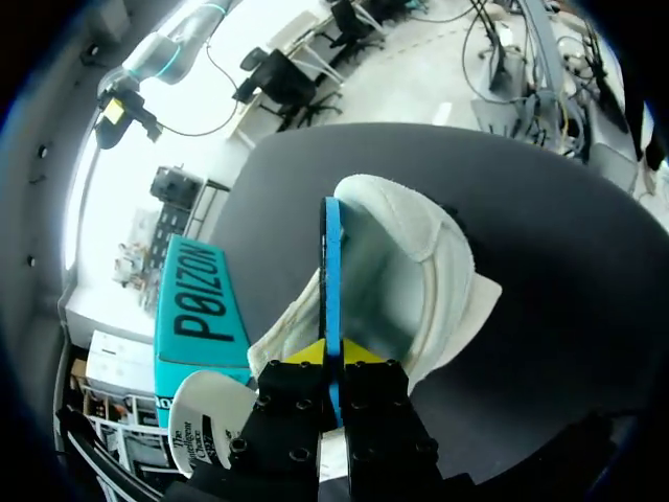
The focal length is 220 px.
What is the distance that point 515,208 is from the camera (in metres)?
0.127

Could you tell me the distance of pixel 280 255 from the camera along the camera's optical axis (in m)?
0.334

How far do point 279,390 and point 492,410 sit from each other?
14.5 cm

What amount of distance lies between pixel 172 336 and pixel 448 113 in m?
1.588

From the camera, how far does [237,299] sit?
412 mm

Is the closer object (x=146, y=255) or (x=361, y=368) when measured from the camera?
(x=361, y=368)

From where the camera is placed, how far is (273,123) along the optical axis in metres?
2.512

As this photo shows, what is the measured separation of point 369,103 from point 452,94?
805 mm

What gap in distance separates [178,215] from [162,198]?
30.0 centimetres

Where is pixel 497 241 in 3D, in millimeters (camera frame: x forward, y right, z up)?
(134, 121, 12)

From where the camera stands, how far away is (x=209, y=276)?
1.394 feet

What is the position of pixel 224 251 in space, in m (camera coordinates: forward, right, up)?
(0.563, -0.314, 0.016)

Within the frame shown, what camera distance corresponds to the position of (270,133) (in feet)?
8.402

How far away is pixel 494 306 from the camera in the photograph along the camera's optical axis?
12.4 cm

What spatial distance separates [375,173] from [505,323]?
0.675ft

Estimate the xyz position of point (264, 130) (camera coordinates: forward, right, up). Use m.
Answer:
(2.500, -0.957, 1.707)

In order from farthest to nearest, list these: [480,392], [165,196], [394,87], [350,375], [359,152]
[165,196]
[394,87]
[359,152]
[480,392]
[350,375]

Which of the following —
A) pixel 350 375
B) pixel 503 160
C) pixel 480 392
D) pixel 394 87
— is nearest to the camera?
pixel 350 375

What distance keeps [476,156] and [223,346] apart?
16.04 inches

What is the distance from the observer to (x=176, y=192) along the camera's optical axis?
192.2 centimetres

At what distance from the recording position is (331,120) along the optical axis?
6.364 feet

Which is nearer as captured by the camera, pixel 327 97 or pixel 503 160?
pixel 503 160

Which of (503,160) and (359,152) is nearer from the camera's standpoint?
(503,160)
